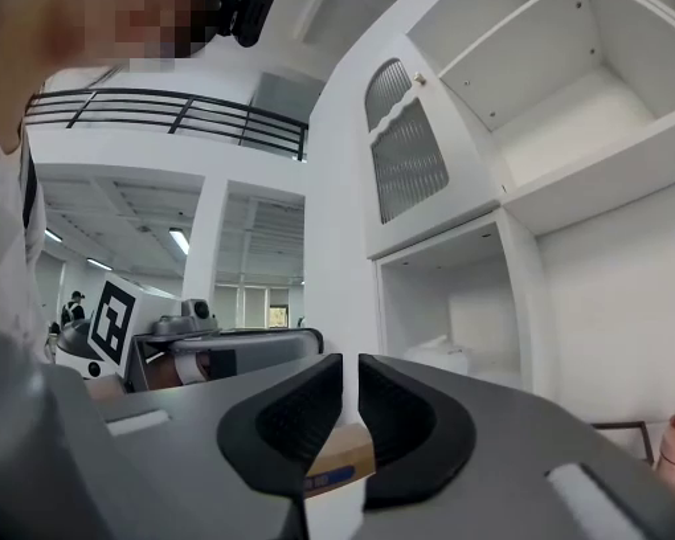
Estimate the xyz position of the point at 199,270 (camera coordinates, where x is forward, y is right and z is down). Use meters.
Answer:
(1.385, -1.055, 0.021)

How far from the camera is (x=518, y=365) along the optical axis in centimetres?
28.5

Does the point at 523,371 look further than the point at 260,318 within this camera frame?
No

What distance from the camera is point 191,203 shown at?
2.22 meters

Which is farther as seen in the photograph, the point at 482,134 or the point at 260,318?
the point at 260,318

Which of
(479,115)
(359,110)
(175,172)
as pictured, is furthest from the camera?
(175,172)

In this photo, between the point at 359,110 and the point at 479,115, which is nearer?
the point at 479,115

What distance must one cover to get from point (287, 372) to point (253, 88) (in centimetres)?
386.6

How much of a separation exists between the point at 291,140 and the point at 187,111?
1.36 meters

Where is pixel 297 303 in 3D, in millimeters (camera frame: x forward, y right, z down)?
(5970, -1207, 1016)

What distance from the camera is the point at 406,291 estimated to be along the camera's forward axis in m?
0.46

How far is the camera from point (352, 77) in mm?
1170

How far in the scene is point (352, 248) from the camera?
104.2cm

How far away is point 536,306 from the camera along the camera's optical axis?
8.25 inches

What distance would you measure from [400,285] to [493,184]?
11.50 inches

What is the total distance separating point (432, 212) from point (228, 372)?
33.5cm

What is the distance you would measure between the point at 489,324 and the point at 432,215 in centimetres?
33.1

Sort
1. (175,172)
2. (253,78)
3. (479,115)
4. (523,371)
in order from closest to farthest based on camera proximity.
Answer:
(523,371), (479,115), (175,172), (253,78)

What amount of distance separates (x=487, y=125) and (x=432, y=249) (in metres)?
0.41

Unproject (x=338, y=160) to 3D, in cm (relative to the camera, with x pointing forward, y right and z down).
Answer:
(128.3, -0.3, -76.3)

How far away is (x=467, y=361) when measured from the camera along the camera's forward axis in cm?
28.2

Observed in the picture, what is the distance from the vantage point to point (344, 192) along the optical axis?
1166 millimetres

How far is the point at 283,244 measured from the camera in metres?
3.55
